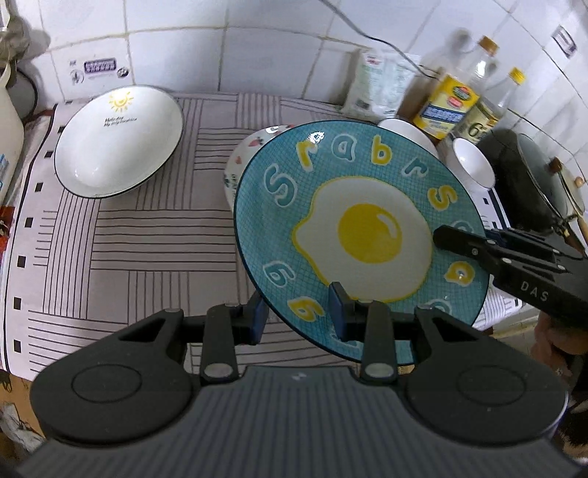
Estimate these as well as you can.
the blue plate at <353, 235> vs the spot at <511, 164> nearer: the blue plate at <353, 235>
sun drawing position in the image: <121, 100>
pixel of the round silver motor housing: can't see any round silver motor housing
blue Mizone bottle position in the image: blue Mizone bottle not found
